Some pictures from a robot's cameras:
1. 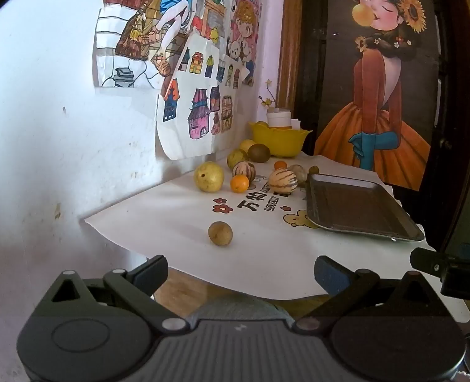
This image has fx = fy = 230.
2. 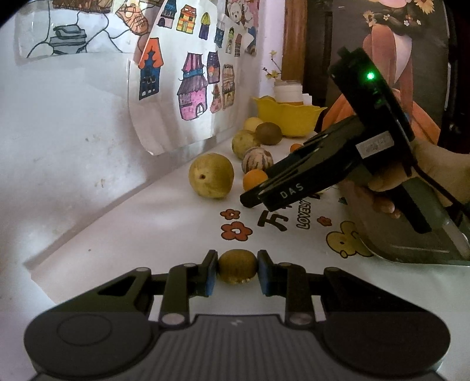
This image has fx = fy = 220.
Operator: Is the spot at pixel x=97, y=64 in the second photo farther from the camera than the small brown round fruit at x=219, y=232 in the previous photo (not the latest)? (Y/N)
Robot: N
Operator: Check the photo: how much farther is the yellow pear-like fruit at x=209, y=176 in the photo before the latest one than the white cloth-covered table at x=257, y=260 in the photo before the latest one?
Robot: 13.8 cm
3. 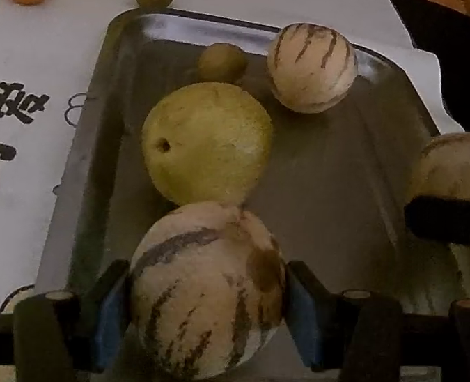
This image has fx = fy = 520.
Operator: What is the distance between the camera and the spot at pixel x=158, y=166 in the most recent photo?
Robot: 19.4 cm
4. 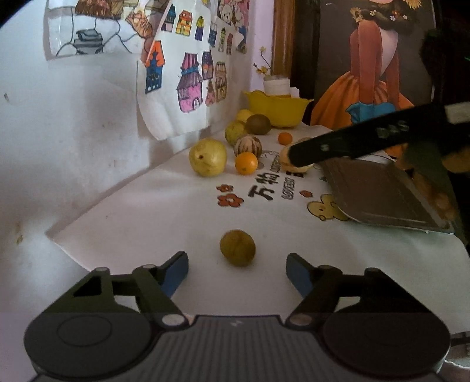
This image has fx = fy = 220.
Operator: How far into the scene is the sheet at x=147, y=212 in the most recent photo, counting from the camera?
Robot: 21.6 cm
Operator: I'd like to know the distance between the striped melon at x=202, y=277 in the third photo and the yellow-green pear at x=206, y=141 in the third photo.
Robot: 7.1 cm
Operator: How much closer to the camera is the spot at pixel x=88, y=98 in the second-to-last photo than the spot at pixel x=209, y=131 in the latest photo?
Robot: 22.8 cm
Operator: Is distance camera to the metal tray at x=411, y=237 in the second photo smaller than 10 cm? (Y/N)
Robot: N
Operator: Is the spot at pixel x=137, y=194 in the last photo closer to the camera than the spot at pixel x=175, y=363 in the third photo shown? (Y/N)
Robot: N
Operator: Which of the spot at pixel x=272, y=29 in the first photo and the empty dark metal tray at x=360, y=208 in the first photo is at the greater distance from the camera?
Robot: The spot at pixel x=272, y=29 in the first photo
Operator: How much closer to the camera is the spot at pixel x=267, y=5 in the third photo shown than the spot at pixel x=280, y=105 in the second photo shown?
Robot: 9.3 cm
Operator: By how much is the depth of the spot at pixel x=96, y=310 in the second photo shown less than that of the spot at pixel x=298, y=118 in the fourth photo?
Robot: 54.5 cm
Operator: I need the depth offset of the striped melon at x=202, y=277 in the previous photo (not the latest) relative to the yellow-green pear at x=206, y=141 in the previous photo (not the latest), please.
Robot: -5.9 cm
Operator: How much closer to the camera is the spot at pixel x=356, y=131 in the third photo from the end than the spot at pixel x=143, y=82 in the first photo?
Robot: 16.4 cm
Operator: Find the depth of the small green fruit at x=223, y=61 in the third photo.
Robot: 28.5 cm
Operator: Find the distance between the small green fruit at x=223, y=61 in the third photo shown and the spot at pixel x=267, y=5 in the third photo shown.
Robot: 15.3 cm
